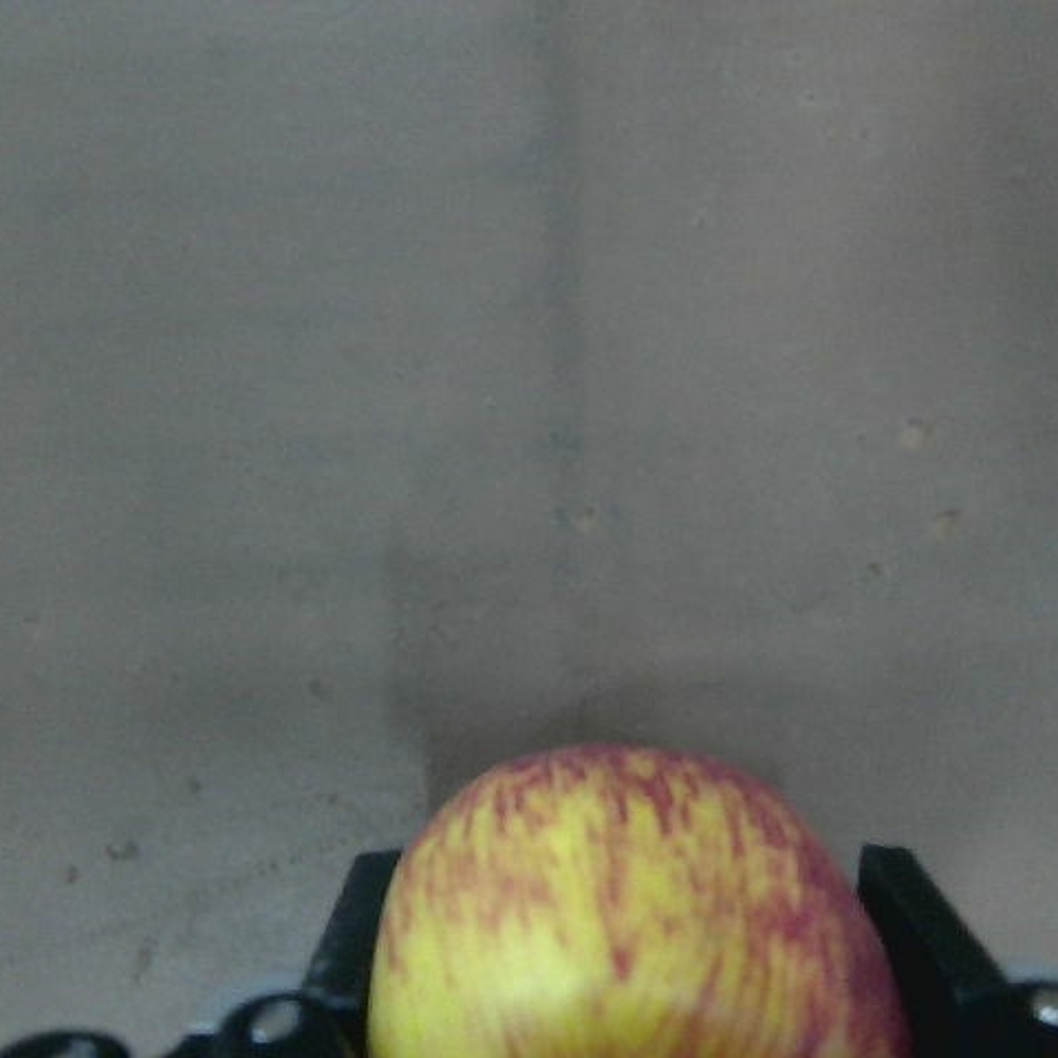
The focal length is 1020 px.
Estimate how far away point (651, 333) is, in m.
0.152
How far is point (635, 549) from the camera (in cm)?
15.5
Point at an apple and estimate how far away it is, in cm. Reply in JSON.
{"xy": [605, 902], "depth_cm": 10.5}
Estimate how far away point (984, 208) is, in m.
0.148
